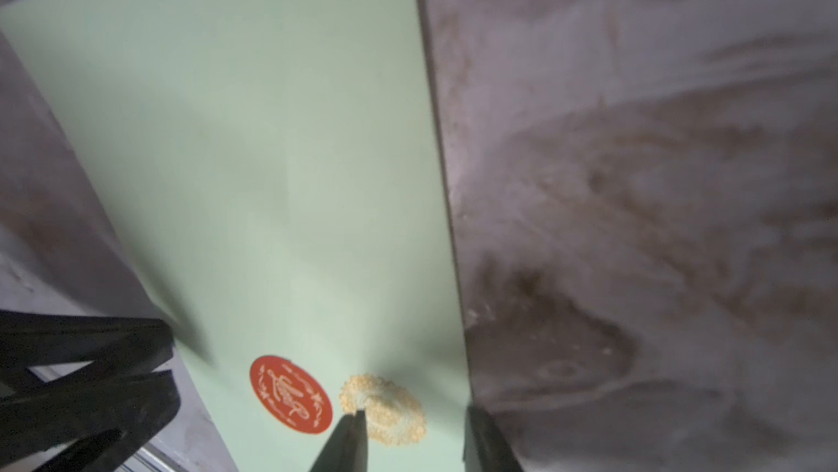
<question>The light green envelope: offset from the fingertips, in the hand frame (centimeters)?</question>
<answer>left by 4.1 cm / up by 8.1 cm / forward by 1.9 cm</answer>
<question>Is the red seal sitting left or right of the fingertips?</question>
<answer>left</answer>
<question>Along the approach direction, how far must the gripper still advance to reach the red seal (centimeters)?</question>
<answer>approx. 2.1 cm</answer>
